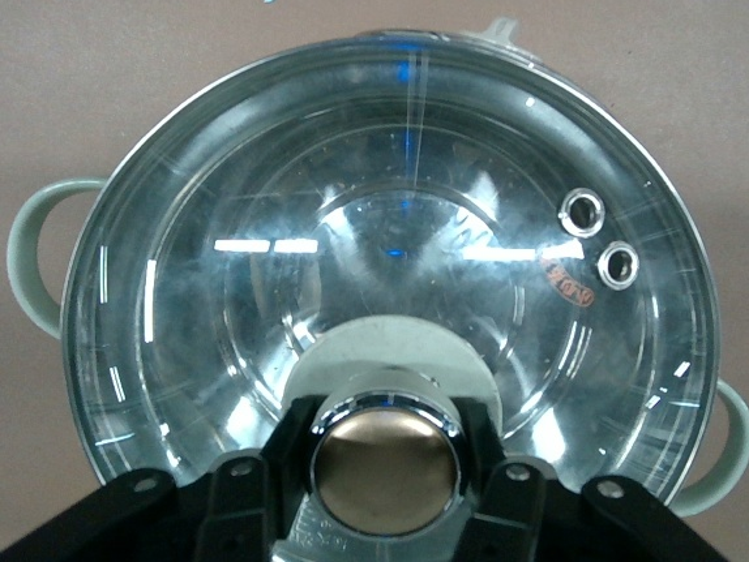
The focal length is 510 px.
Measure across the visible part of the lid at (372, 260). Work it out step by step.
Physical size ~ 22.4 cm
Endpoints: (77, 250), (707, 272)
Size in the image = sqrt((707 - 77)**2 + (272 - 250)**2) = 630 px
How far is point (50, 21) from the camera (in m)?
0.285
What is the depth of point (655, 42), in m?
0.287
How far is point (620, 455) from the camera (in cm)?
20.6
